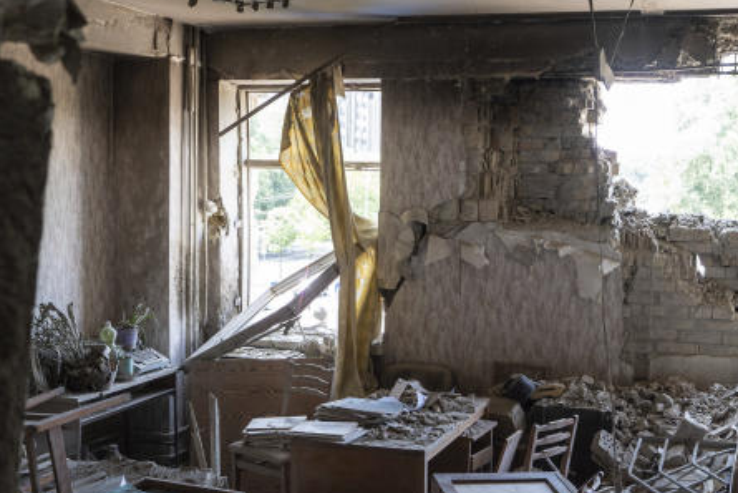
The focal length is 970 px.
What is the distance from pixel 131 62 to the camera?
26.2 ft

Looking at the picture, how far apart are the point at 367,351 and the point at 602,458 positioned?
2238mm

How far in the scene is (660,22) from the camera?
693cm

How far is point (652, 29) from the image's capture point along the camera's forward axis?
22.8 feet

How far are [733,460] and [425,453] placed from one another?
6.08 feet

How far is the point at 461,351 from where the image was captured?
7.44 metres

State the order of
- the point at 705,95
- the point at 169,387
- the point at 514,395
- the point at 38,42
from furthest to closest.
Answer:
1. the point at 705,95
2. the point at 169,387
3. the point at 514,395
4. the point at 38,42

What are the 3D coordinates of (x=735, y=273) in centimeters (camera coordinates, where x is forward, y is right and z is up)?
(709, 275, -20)

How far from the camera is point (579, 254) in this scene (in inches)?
282

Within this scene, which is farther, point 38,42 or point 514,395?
point 514,395

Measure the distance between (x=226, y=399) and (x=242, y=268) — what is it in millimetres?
1274

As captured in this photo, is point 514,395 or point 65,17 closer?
point 65,17

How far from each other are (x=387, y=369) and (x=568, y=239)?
1751mm

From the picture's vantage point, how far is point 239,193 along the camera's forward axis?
8655mm

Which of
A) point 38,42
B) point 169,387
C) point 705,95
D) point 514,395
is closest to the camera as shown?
point 38,42

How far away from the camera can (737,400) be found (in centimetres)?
657

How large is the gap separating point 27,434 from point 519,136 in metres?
4.04

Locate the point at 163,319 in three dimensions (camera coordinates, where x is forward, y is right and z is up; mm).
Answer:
(7975, -1651, -596)

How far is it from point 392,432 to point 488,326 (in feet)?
6.51

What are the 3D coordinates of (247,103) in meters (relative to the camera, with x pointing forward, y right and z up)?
(8.68, -1.05, 1.25)

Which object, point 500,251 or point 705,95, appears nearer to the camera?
point 500,251

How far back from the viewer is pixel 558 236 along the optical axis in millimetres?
7166

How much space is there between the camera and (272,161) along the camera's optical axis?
8.42 m
